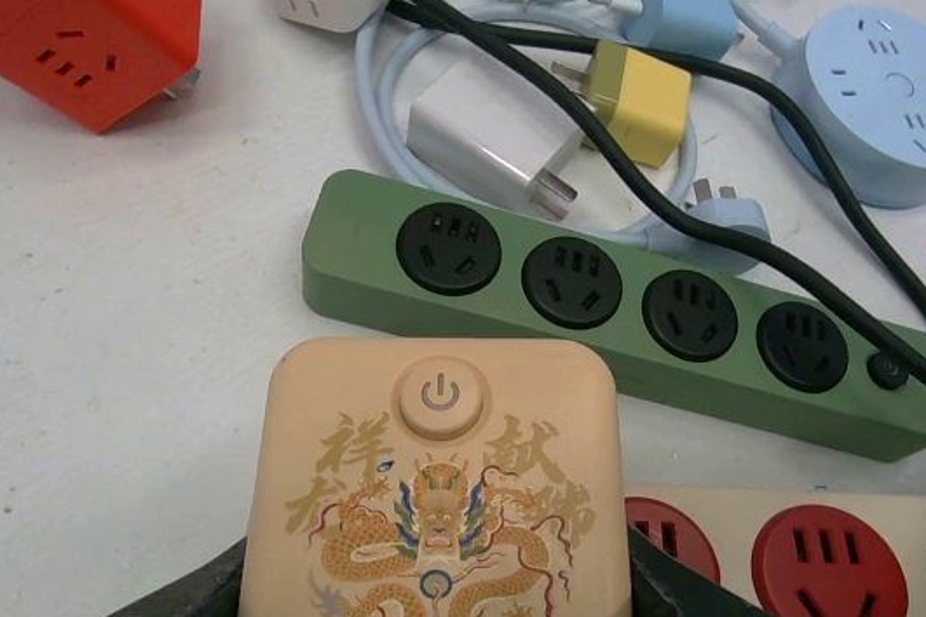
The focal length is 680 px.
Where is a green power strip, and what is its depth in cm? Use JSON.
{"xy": [400, 260], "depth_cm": 22.8}
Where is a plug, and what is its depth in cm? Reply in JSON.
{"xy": [637, 91], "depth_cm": 28.2}
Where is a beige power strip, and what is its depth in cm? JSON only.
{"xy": [912, 579], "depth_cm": 15.8}
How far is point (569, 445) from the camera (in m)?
0.103
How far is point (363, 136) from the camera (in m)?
0.279
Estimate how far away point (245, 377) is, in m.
0.233
